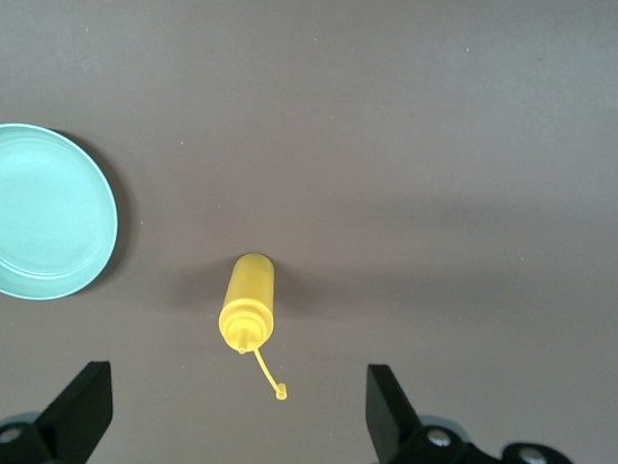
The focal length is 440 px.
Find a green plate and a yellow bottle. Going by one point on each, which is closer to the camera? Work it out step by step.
Green plate: at (27, 207), depth ≈ 49.1 cm
Yellow bottle: at (247, 314), depth ≈ 36.7 cm
Comparison: 36.7 < 49.1
Closer: yellow bottle
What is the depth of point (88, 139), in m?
0.477
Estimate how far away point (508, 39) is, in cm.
44.7
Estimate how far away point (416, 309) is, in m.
0.517
